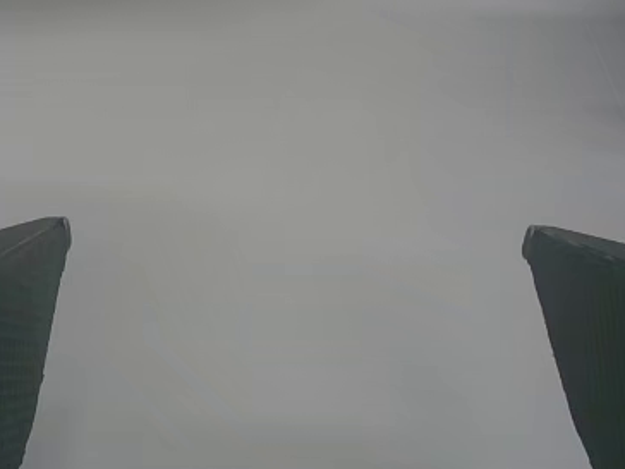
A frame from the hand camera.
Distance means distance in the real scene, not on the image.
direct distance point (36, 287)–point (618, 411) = 0.07 m
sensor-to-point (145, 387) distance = 0.10 m
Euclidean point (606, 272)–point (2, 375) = 0.07 m
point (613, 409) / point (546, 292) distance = 0.02 m
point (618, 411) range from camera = 0.08 m
